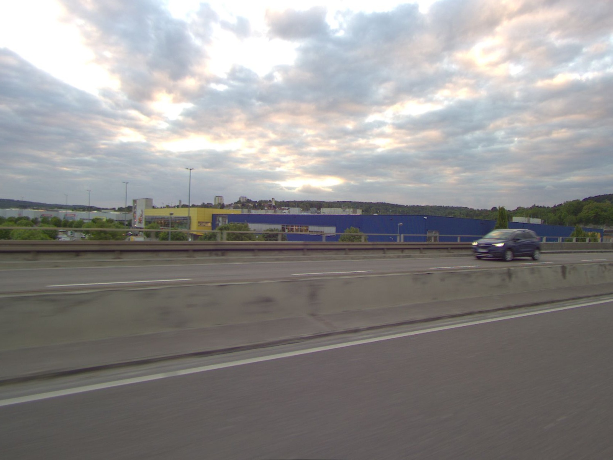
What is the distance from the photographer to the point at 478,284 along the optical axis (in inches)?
329

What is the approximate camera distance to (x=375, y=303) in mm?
6753

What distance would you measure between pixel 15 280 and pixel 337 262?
413 inches

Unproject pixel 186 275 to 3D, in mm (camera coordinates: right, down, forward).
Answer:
(-3286, 1184, 10292)

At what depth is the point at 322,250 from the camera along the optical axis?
17.5 meters

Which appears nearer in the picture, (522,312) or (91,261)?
(522,312)

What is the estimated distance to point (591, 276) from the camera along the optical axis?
1115 centimetres

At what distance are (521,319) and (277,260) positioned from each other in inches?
399

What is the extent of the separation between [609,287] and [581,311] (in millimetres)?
4192

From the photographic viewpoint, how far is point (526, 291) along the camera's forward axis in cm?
915

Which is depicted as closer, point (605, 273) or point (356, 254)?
point (605, 273)

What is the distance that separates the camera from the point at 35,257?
38.8 feet

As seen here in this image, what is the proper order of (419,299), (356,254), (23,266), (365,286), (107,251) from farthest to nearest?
(356,254), (107,251), (23,266), (419,299), (365,286)

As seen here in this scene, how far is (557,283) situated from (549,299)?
1.89m

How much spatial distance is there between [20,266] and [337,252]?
12.0 metres

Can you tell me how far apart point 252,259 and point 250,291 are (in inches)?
375

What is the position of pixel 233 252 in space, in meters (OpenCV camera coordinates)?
(-2.95, 0.85, 15.29)

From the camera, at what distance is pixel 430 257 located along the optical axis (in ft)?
66.2

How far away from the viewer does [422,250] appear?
2087cm

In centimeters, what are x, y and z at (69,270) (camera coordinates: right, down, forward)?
(-682, 112, 1083)

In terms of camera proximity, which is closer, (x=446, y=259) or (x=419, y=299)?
(x=419, y=299)

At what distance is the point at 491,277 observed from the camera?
8607mm

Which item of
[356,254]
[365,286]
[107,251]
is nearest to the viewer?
[365,286]
